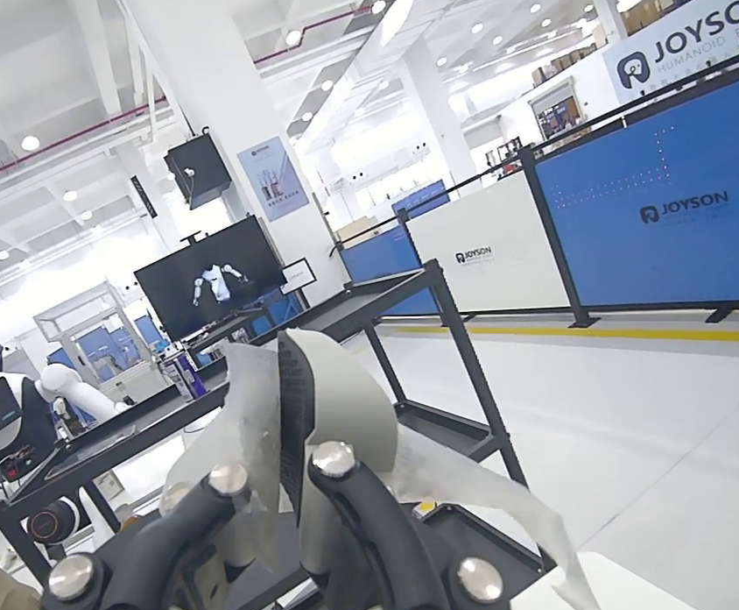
In the real scene, pixel (x=7, y=172) and pixel (x=707, y=287) are separated by 17.9 feet, point to point.
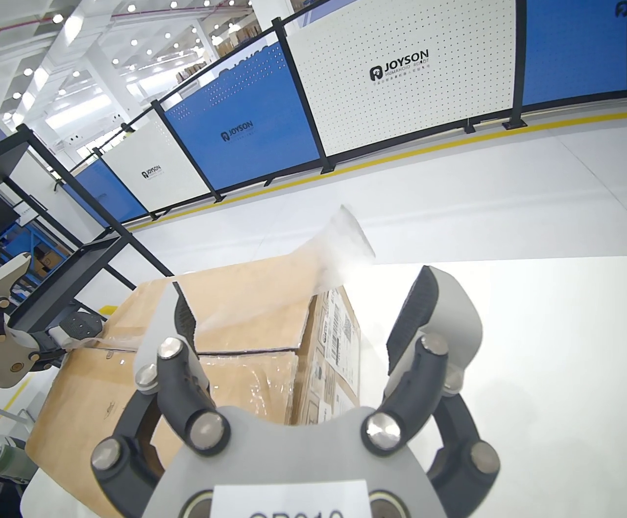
In the real scene, pixel (x=209, y=281) and pixel (x=215, y=175) are separated by 9.3 feet, point to point.
